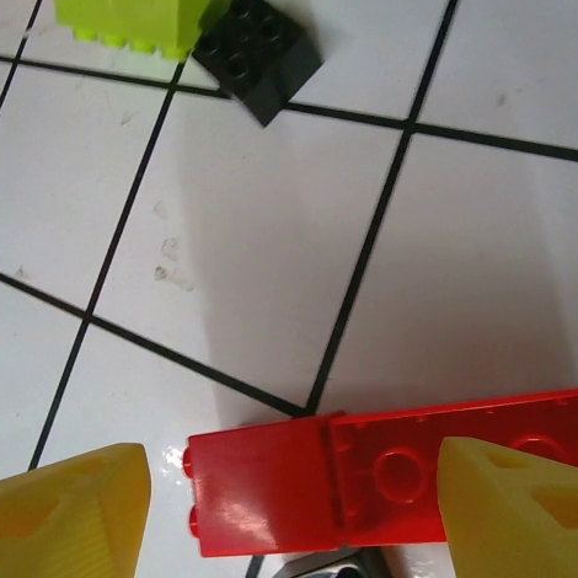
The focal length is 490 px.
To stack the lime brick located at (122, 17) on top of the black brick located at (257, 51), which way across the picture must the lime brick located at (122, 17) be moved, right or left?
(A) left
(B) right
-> (B) right
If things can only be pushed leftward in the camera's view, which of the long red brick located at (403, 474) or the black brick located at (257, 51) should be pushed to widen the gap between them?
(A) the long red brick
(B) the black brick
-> (B) the black brick
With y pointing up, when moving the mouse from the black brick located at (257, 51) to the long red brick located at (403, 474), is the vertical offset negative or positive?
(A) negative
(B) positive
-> (A) negative
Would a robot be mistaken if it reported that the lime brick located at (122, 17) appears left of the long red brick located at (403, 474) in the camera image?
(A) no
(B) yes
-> (A) no
